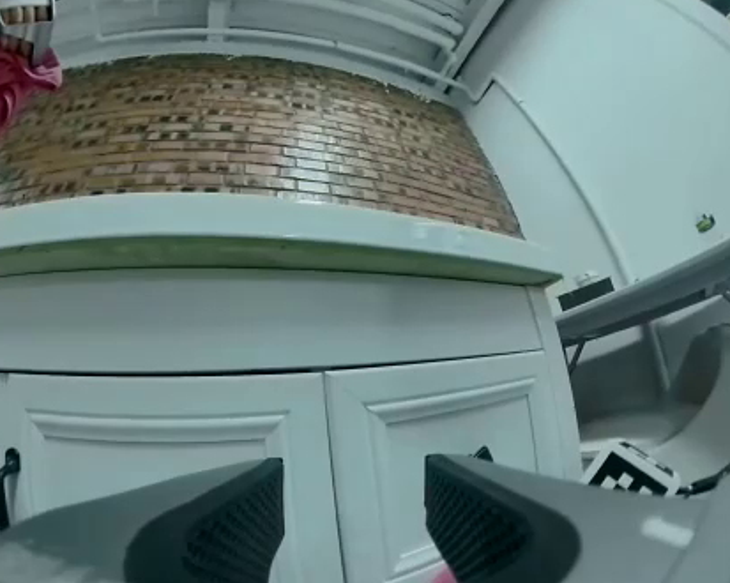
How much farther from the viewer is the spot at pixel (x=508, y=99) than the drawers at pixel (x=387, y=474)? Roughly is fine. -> Roughly 122 cm.
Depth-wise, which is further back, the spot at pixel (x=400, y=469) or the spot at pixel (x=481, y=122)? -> The spot at pixel (x=481, y=122).
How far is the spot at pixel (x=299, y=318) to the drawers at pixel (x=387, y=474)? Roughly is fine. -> Roughly 15 cm.
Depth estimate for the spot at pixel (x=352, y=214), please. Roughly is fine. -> Roughly 24 cm.
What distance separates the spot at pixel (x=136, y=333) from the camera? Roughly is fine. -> Roughly 17 cm.
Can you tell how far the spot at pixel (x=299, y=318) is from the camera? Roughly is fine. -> Roughly 22 cm.
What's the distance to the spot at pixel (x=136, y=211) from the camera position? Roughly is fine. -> Roughly 17 cm.
